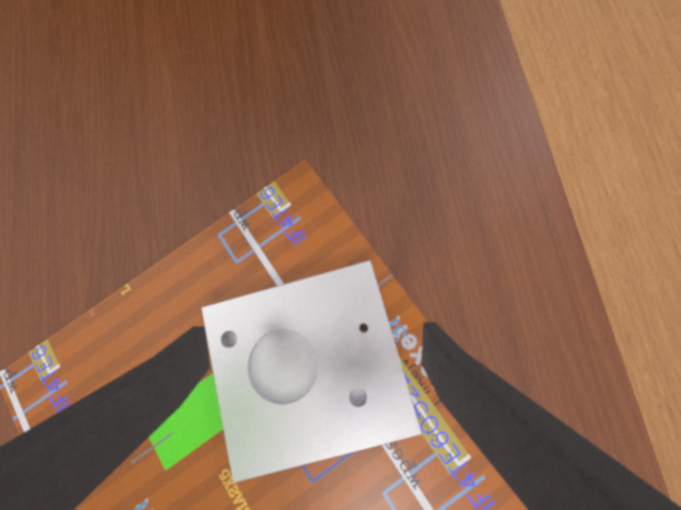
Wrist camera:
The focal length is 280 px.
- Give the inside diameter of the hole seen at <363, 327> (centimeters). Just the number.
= 0.5
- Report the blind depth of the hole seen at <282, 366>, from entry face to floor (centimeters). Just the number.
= 0.5
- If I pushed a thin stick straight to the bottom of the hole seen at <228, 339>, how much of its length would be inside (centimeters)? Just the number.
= 0.8
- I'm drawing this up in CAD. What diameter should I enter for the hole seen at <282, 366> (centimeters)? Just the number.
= 3.8
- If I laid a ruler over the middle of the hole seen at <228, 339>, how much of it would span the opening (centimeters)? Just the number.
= 1.0
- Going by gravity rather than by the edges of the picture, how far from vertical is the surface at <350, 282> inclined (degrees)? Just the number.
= 90
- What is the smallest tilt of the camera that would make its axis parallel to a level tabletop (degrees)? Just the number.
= 80
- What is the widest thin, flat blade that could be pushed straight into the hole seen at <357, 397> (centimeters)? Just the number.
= 0.9
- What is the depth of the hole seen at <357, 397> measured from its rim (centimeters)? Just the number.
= 0.5
